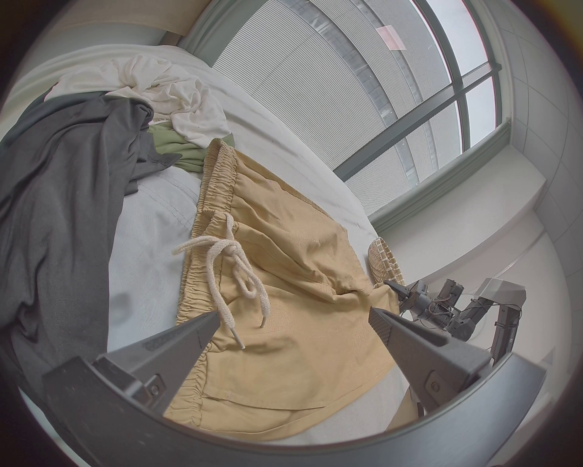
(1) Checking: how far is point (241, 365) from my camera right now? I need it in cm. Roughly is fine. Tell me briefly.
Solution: Seen from the camera, point (241, 365) lies at a depth of 11 cm.
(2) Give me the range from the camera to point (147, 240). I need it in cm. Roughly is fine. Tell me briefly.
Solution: Point (147, 240) lies at roughly 10 cm from the camera.
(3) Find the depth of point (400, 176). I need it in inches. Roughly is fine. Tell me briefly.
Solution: Looking through the camera, point (400, 176) is about 56 in away.
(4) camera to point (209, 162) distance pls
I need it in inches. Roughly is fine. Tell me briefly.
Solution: Measured from the camera, point (209, 162) is 7 in away.
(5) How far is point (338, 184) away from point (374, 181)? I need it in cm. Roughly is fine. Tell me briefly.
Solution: The actual distance between point (338, 184) and point (374, 181) is close to 73 cm.
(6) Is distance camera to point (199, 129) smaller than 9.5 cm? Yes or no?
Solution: No.
